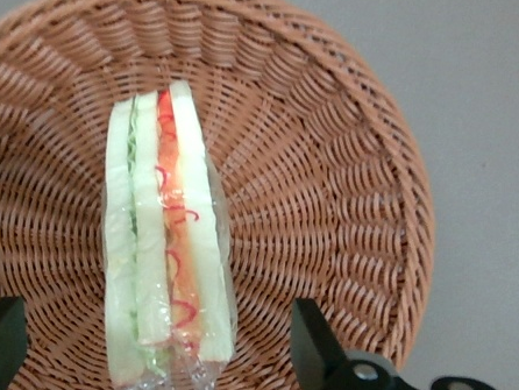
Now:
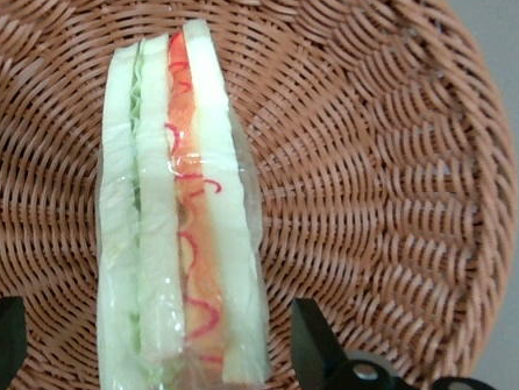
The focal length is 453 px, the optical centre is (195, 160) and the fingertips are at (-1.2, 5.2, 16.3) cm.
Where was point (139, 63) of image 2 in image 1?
[134, 116]
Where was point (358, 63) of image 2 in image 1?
[311, 114]
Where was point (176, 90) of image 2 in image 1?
[163, 139]
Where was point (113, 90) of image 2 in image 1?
[113, 137]
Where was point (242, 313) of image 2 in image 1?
[213, 310]
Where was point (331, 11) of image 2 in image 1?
[286, 74]
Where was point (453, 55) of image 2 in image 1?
[379, 112]
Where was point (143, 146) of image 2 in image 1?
[138, 184]
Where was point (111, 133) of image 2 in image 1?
[112, 173]
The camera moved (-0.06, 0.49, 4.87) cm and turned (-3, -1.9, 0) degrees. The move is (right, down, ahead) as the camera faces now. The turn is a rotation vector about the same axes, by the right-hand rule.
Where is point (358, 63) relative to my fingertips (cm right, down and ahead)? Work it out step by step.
In image 1: (311, 114)
Lens distortion: small
Without the rotation = (311, 114) rotated by (3, 1.9, 0) degrees = (328, 89)
Shift in x = 328 - 358 = -30 px
Pixels from centre = 328 - 195 = 133 px
Depth = (focal length * move right - pixels from centre * move ahead) / shift = (453 * (-0.06) - 133 * 4.87) / (-30) = (-27.18 - 647.71) / (-30) = -674.89 / (-30) = 22.5 cm
Right of the camera = (x - centre x) * depth / focal length = (358 - 195) * 22.5 / 453 = 8.1 cm
Down from the camera = (y - centre y) * depth / focal length = (63 - 160) * 22.5 / 453 = -4.8 cm
Offset = (right, down, depth) - fingertips = (8.1, -4.8, 22.5) - (-1.2, 5.2, 16.3) = (9.3, -10.0, 6.2) cm
Between the fingers? no
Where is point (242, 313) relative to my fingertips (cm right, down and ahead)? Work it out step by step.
In image 1: (213, 310)
Lens distortion: small
Without the rotation = (213, 310) rotated by (3, 1.9, 0) degrees = (228, 284)
Shift in y = 284 - 313 = -29 px
Pixels from centre = 284 - 160 = 124 px
Depth = (focal length * move down - pixels from centre * move ahead) / shift = (453 * 0.49 - 124 * 4.87) / (-29) = (221.97 - 603.88) / (-29) = -381.91 / (-29) = 13.2 cm
Right of the camera = (x - centre x) * depth / focal length = (242 - 195) * 13.2 / 453 = 1.4 cm
Down from the camera = (y - centre y) * depth / focal length = (313 - 160) * 13.2 / 453 = 4.5 cm
Offset = (right, down, depth) - fingertips = (1.4, 4.5, 13.2) - (-1.2, 5.2, 16.3) = (2.6, -0.7, -3.1) cm
Between the fingers? maybe
